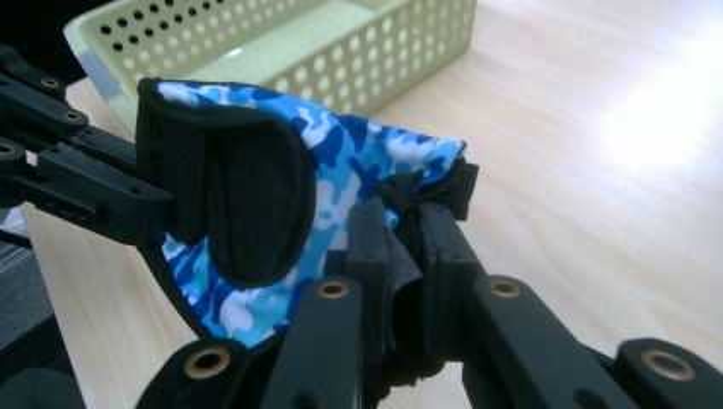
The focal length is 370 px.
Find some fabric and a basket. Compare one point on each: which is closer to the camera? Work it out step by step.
Fabric: pixel (362, 150), depth ~ 9.4 cm
Basket: pixel (340, 53), depth ~ 24.7 cm
Depths: 9.4 < 24.7
Closer: fabric
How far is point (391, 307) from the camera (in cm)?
7.6
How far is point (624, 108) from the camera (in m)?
0.273
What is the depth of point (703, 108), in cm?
26.3
